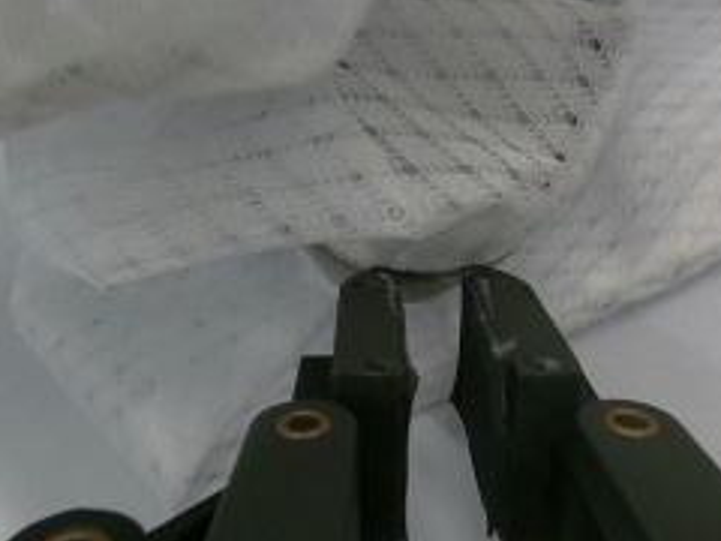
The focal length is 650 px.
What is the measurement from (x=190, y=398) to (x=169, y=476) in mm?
13

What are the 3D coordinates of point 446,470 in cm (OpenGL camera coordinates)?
(1.5, -3.5, -11.3)

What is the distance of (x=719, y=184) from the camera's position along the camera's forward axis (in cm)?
12.3

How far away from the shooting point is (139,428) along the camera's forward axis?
4.24 inches

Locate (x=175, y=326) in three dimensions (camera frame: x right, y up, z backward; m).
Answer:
(-0.033, -0.010, -0.118)

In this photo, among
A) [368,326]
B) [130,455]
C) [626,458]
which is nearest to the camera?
[626,458]

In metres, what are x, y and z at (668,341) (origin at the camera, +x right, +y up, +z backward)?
(0.057, -0.013, -0.116)

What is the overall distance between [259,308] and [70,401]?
1.92 inches

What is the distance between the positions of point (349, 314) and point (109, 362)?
0.062 m

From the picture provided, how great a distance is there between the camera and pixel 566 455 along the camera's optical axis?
0.074 metres

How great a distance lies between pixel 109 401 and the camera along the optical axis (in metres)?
0.124

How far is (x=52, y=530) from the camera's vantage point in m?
0.061

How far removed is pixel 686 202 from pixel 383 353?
0.254 ft

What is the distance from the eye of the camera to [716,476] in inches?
2.43

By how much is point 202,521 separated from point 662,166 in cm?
10.8

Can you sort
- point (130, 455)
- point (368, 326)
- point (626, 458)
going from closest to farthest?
point (626, 458), point (368, 326), point (130, 455)

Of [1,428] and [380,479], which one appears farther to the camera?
[1,428]

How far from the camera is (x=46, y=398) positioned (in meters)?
0.136

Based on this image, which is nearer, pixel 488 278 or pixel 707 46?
pixel 488 278

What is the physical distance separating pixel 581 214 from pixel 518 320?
3.6 cm

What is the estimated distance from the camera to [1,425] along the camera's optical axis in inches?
5.32

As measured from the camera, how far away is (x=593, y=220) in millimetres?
114

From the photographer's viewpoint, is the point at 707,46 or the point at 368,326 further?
the point at 707,46
